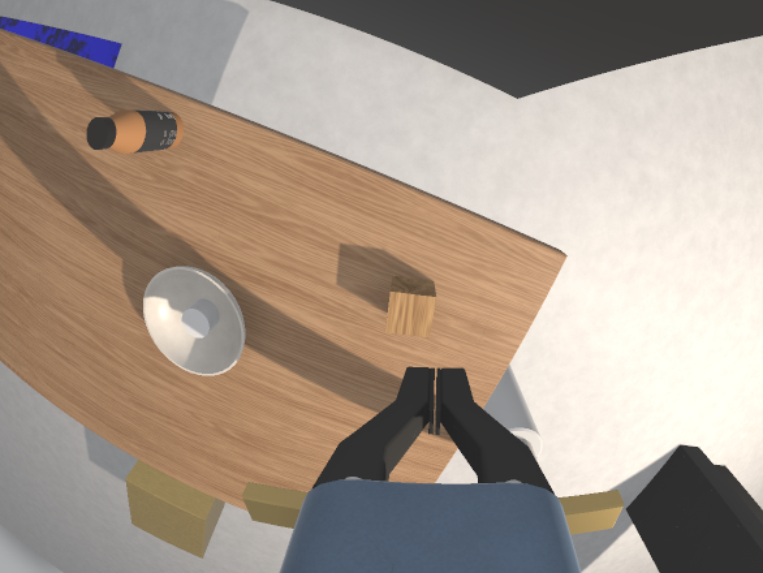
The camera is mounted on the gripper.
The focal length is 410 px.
### Are my fingertips within 0.18 m of the bottle? Answer yes or no.
no

### what depth is the cube at
Answer in m.
The cube sits about 0.415 m away.

### What forward distance along the gripper's pointing direction separates the fingertips from the cap? Answer in m.
0.251 m.

